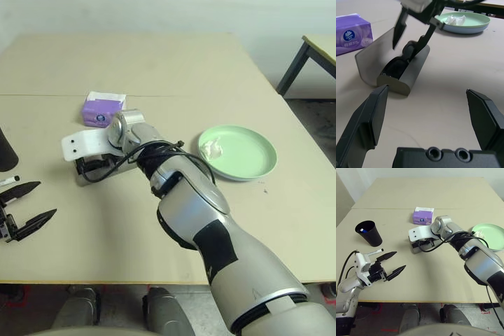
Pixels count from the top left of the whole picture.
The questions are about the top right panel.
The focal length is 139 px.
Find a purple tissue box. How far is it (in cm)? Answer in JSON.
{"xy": [340, 33], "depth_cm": 31.1}
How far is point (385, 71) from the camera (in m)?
0.239
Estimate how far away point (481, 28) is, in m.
0.447
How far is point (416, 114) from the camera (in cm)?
20.8
